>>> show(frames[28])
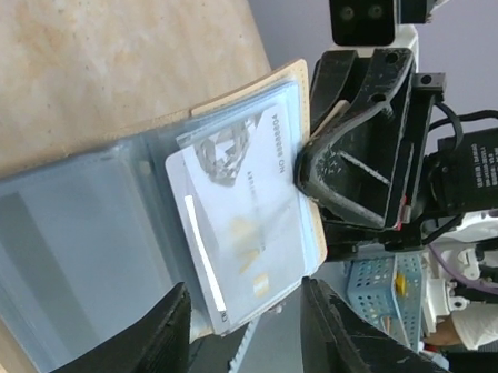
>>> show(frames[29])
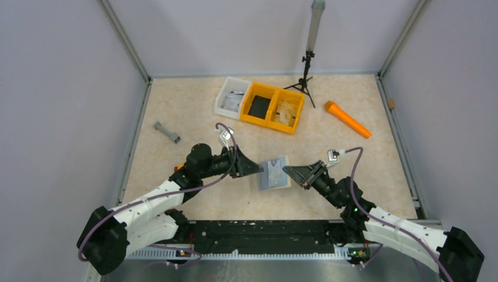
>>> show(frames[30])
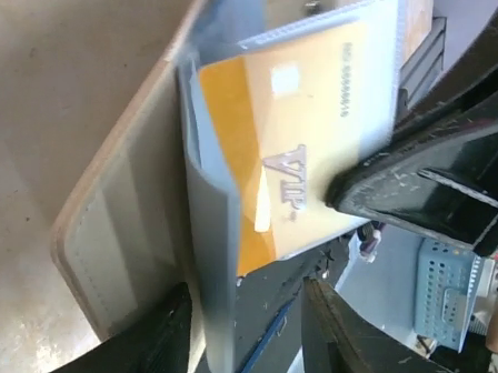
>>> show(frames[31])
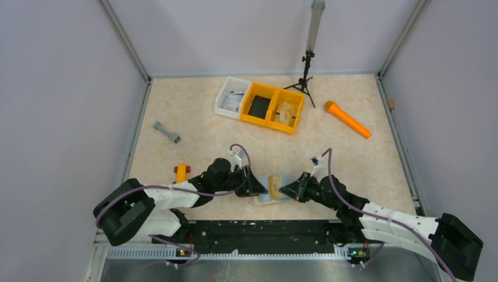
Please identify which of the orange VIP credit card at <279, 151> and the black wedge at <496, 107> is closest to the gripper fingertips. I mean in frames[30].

the orange VIP credit card

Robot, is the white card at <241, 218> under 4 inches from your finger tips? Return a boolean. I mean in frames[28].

true

